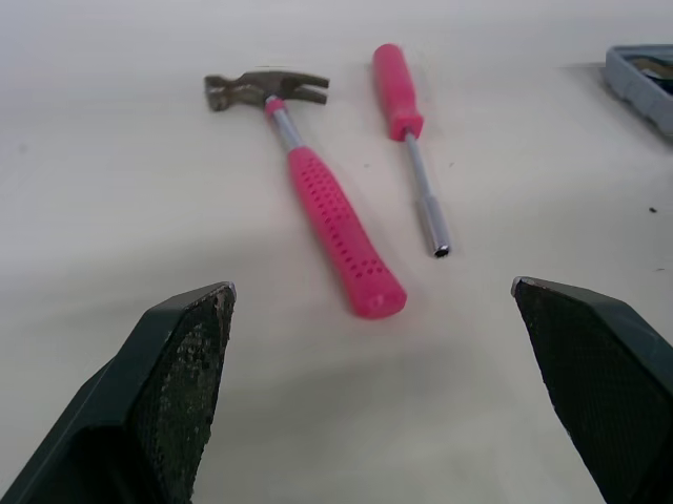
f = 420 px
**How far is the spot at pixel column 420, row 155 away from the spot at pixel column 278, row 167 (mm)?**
74 mm.

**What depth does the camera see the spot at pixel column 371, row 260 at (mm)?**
163 mm.

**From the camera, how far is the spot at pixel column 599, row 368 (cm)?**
7.1 cm.

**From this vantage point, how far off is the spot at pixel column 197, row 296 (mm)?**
84 mm.

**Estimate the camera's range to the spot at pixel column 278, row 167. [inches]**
8.1 in.

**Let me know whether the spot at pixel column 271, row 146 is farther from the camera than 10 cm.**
Yes.

